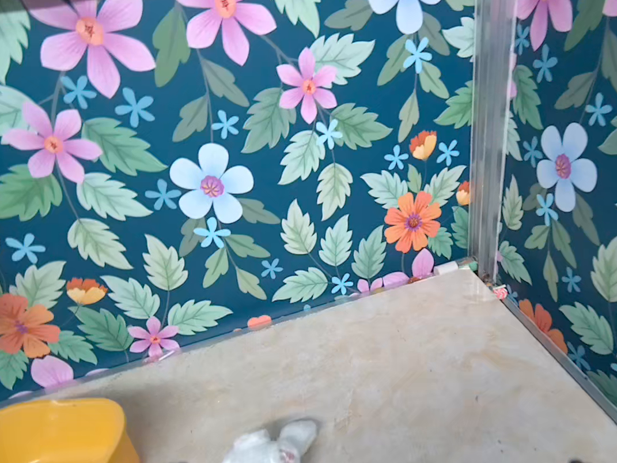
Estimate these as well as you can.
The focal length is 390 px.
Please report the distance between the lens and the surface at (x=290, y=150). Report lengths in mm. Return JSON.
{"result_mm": 476}
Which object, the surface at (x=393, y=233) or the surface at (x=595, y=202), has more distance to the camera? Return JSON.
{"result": "surface at (x=393, y=233)"}
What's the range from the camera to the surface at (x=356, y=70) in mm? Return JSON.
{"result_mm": 457}
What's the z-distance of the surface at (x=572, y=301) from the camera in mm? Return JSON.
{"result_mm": 396}
